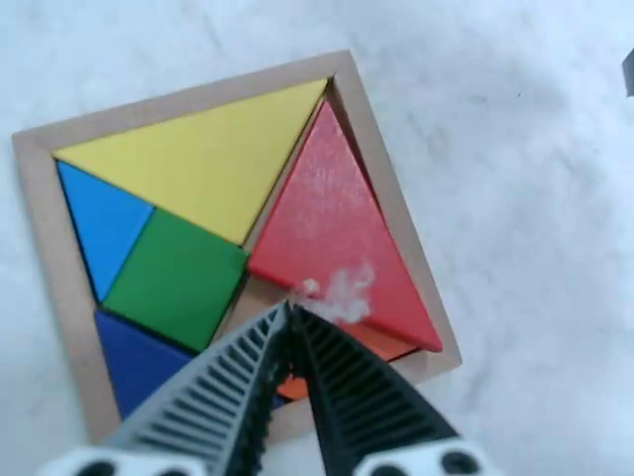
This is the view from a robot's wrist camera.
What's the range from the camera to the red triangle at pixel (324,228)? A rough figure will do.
Around 15 centimetres.

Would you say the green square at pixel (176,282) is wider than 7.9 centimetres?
No.

